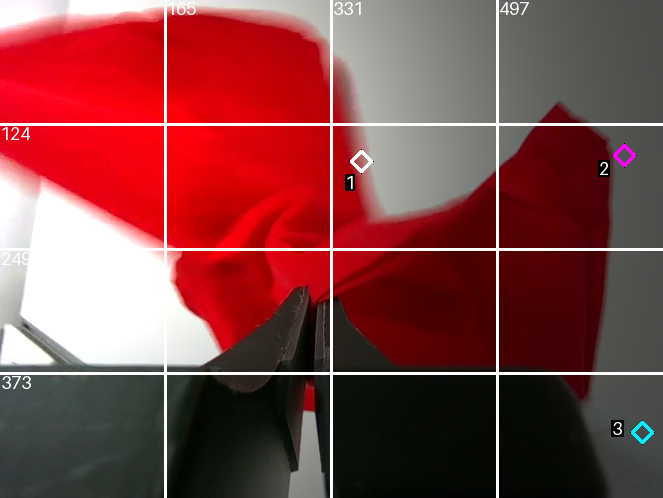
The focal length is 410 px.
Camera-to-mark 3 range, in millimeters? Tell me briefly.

Estimated at 255 mm.

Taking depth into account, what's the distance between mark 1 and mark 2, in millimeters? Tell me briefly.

The distance is about 202 mm.

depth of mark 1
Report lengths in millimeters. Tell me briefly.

378 mm, roughly.

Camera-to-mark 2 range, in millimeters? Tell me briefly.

Depth: 271 mm.

